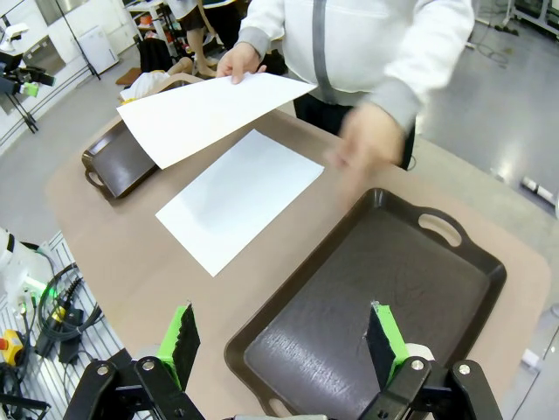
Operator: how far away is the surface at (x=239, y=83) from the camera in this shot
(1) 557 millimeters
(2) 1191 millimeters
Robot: 1
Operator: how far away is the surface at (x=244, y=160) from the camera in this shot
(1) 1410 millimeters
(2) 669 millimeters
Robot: 2
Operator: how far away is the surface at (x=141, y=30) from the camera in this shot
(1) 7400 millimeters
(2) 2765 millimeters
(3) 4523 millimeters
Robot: 2
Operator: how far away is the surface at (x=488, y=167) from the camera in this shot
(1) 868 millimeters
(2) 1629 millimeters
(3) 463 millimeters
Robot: 2
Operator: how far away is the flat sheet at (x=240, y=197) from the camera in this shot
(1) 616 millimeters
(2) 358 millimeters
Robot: 1
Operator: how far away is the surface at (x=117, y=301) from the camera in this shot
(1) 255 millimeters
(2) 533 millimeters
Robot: 2
